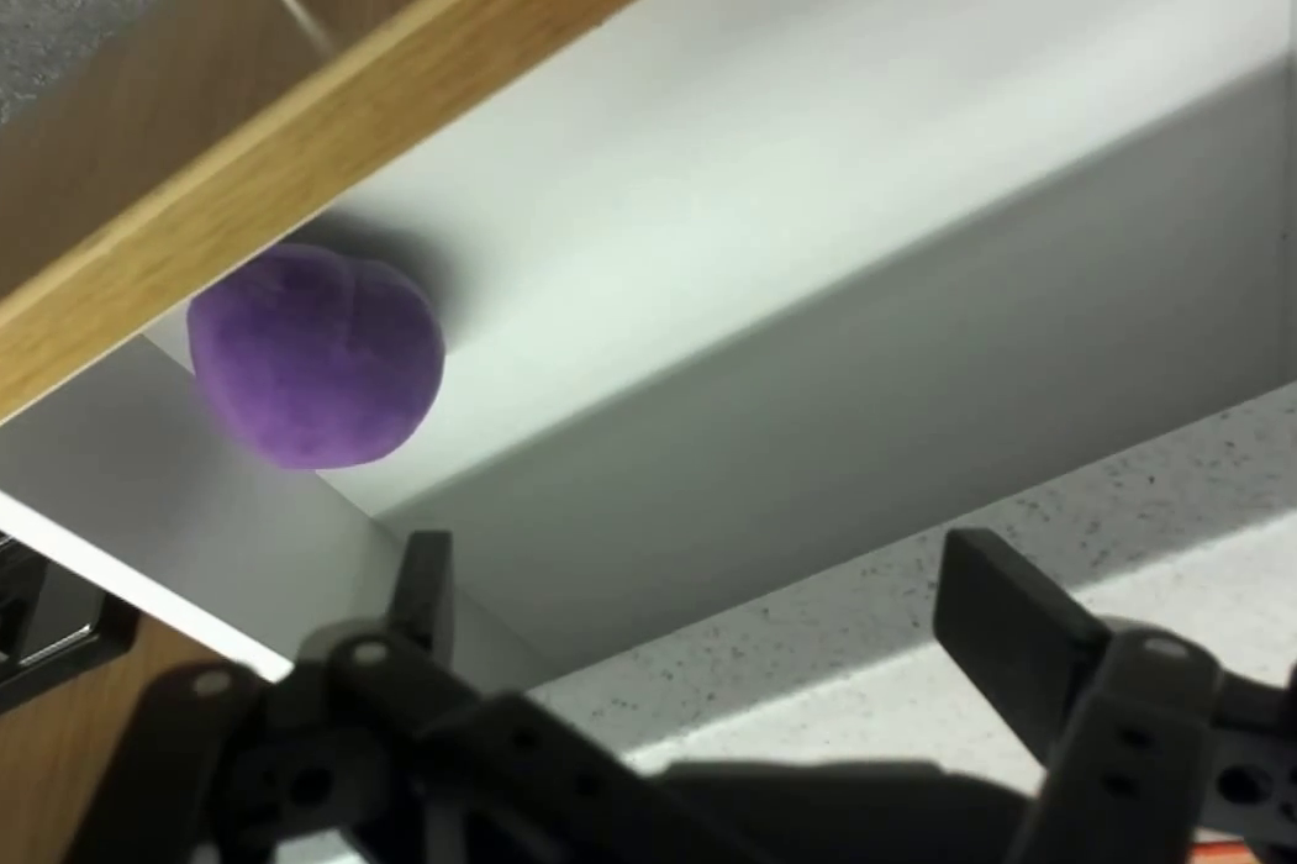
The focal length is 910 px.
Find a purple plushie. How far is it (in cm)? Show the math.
Location: (315, 357)
Edges: (225, 420), (419, 290)
Size in pixels = √((419 - 225)² + (420 - 290)²) = 234 px
Real size ≈ 7.1 cm
Depth = focal length × real size / size in pixels = 910 × 7.1 / 234 = 27.6 cm
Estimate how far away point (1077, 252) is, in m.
0.331
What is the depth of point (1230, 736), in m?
0.111
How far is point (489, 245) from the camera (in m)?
0.309
